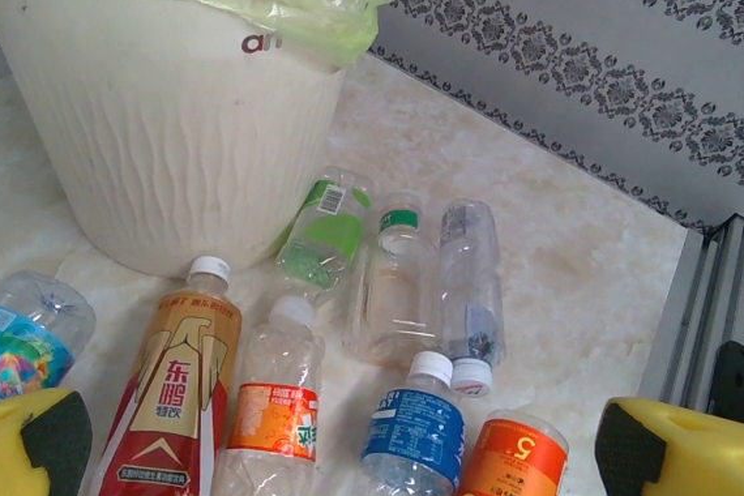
> If you reflected this image in a mirror held along its bottom edge, would the reflection show the gold-and-red bottle at [152, 484] to the right or left of the orange NFC bottle at [508, 494]?
Left.
> To push the orange NFC bottle at [508, 494] toward the gold-and-red bottle at [152, 484], which side of the orange NFC bottle at [508, 494] does my hand go on, left or right, from the camera's view?
Right.
